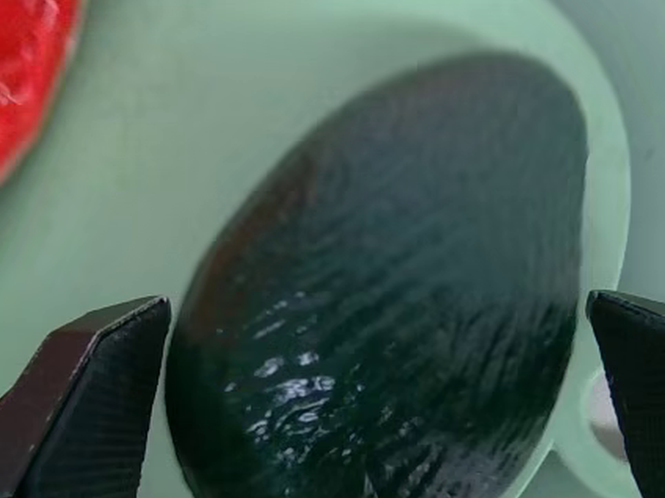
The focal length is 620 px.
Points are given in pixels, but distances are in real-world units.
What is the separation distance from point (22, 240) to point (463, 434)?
97 mm

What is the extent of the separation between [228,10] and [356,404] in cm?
9.7

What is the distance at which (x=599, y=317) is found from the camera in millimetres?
93

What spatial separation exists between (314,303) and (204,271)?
0.019 meters

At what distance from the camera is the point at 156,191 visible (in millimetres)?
127

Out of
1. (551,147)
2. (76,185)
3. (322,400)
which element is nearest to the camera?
(322,400)

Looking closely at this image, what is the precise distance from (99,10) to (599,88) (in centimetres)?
11.0

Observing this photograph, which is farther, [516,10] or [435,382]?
[516,10]

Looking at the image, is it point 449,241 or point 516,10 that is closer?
point 449,241

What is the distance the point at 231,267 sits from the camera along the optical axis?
0.276ft

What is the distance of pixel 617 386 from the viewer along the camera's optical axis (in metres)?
0.089

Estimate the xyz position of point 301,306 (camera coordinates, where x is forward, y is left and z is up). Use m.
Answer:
(0.079, 0.004, -0.007)

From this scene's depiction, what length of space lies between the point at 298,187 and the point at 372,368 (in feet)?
0.088

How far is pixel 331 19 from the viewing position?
0.446 feet

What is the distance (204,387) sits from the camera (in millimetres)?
79

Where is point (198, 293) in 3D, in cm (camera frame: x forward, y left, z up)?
(8.6, 1.9, -0.6)

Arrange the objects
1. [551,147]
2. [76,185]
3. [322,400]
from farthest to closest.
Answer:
[76,185] → [551,147] → [322,400]

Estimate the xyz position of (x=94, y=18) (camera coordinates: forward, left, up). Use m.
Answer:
(0.138, 0.053, 0.052)

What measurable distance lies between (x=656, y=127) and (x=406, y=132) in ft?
0.220

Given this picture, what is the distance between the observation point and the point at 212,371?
79 mm

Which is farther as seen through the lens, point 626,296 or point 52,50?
point 52,50

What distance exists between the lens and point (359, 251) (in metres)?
0.082

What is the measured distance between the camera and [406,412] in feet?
0.261
